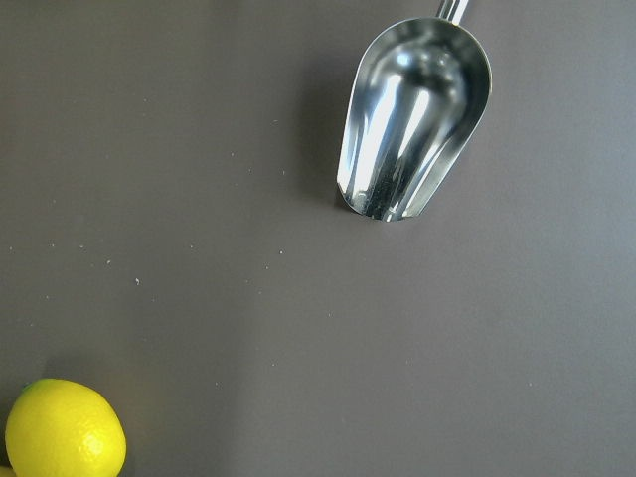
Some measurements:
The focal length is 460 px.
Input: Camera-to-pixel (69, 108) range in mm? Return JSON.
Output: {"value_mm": 366}
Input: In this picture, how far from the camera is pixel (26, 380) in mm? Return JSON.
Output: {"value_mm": 351}
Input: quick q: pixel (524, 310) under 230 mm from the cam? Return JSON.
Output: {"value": false}
